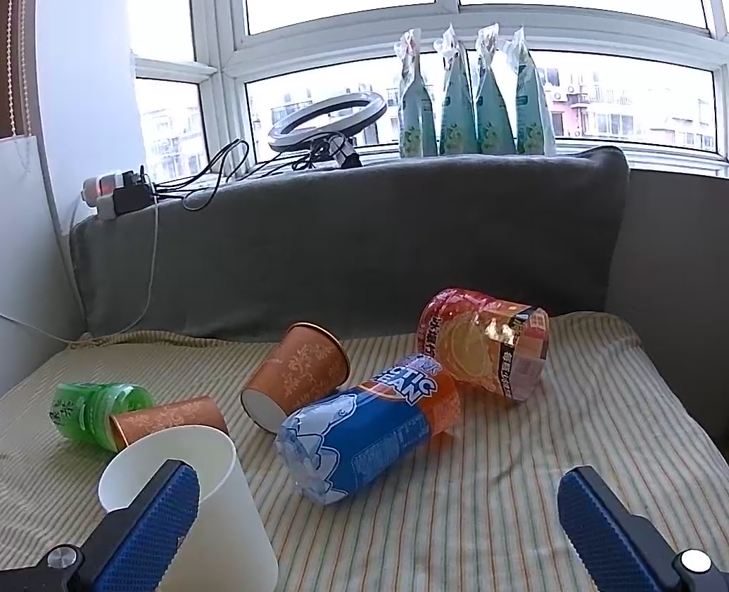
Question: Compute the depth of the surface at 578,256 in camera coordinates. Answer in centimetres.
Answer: 48.3 centimetres

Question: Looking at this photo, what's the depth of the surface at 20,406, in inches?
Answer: 17.3 inches

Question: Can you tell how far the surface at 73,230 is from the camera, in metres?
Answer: 0.620 metres

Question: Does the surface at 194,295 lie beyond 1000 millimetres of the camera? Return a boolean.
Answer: false

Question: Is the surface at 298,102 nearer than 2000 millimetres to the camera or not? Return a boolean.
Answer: true

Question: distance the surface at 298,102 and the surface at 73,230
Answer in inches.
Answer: 33.9 inches

